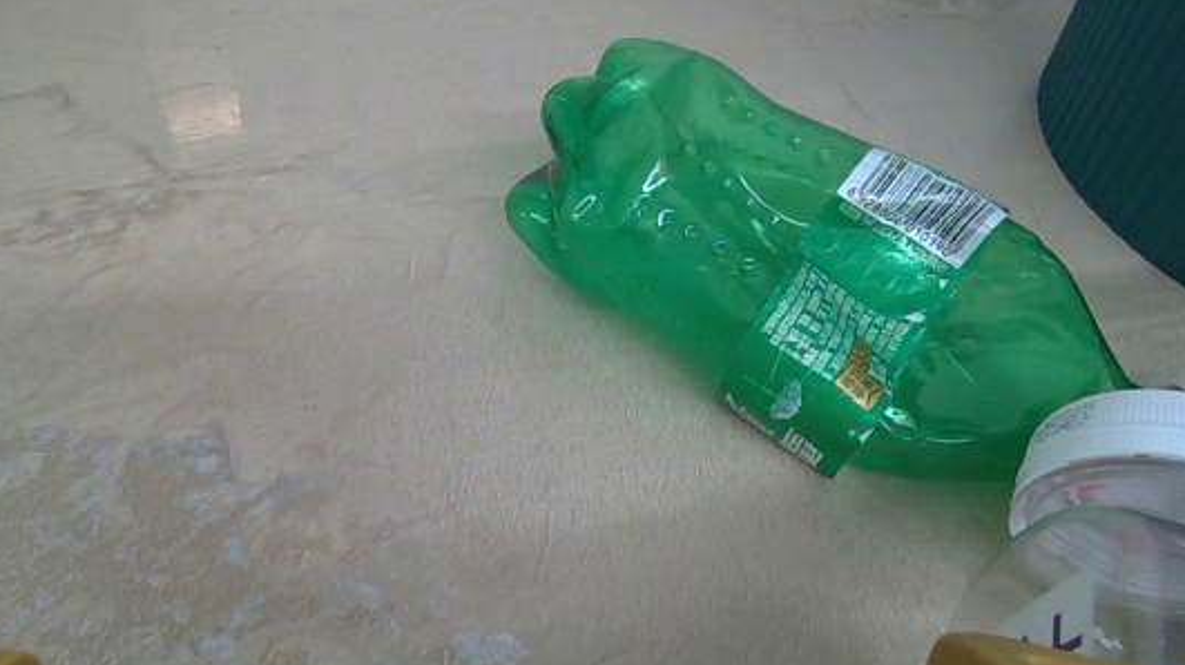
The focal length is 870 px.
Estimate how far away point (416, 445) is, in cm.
19.8
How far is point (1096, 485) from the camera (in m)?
0.140
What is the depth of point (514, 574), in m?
0.178
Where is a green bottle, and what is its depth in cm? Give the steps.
Location: (853, 300)
Edge pixels: (726, 400), (896, 157)
Span in pixels = sqrt((896 - 726)**2 + (400 - 157)**2) = 297 px
Real span ~ 6.5 cm
Depth = focal length * real span / span in pixels = 870 * 6.5 / 297 = 19.0 cm
